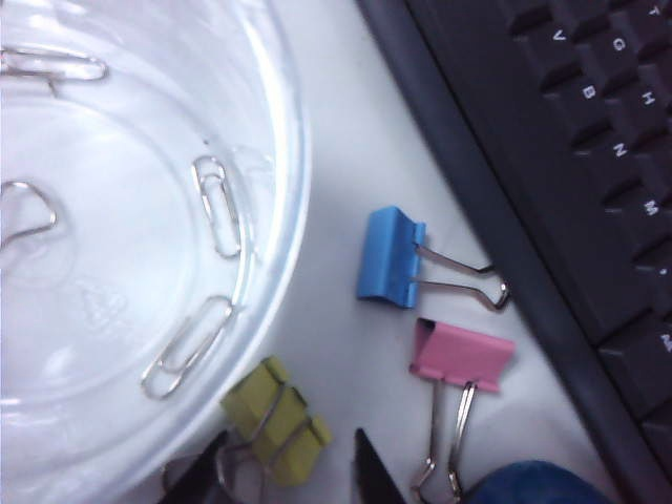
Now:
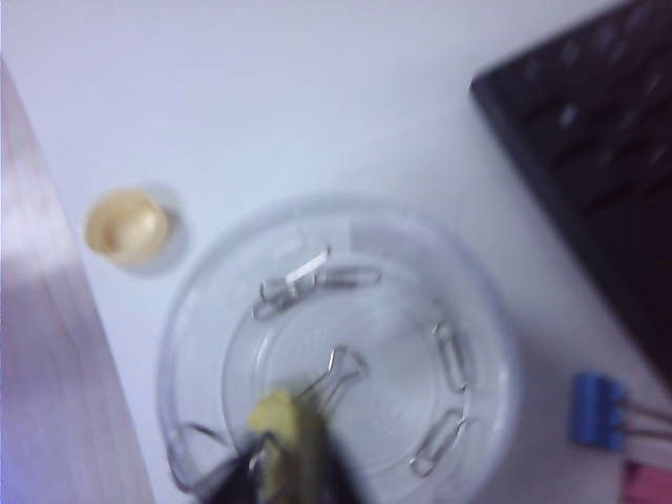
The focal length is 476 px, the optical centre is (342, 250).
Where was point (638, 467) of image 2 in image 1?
[438, 323]
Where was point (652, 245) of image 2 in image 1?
[478, 41]
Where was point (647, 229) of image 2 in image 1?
[474, 20]
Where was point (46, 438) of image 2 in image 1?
out of view
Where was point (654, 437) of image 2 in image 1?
[457, 289]
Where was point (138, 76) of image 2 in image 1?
out of view
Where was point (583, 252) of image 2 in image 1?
[394, 49]
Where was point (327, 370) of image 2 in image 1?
out of view
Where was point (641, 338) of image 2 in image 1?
[452, 166]
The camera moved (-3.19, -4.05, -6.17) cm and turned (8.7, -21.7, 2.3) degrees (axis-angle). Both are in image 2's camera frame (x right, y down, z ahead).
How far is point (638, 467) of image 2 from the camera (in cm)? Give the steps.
In image 1: (438, 323)
Lens distortion: small
With the camera's turn undone = (438, 323) rotated by (-8.7, 21.7, -2.3) degrees = (667, 411)
Parallax in y = 411 - 467 = -56 px
Pixels from centre = 411 - 250 = 161 px
Depth = (focal length × move down - pixels from centre × move ahead) / parallax = (476 × (-4.05) - 161 × (-6.17)) / (-56) = (-1927.8 - (-993.37)) / (-56) = -934.43 / (-56) = 16.7 cm
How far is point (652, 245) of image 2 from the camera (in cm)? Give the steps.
In image 1: (478, 41)
Lens distortion: small
With the camera's turn undone = (478, 41) rotated by (-8.7, 21.7, -2.3) degrees = (683, 81)
Parallax in y = 81 - 245 = -164 px
Pixels from centre = 81 - 250 = -169 px
Depth = (focal length × move down - pixels from centre × move ahead) / parallax = (476 × (-4.05) - (-169) × (-6.17)) / (-164) = (-1927.8 - 1042.73) / (-164) = -2970.53 / (-164) = 18.1 cm
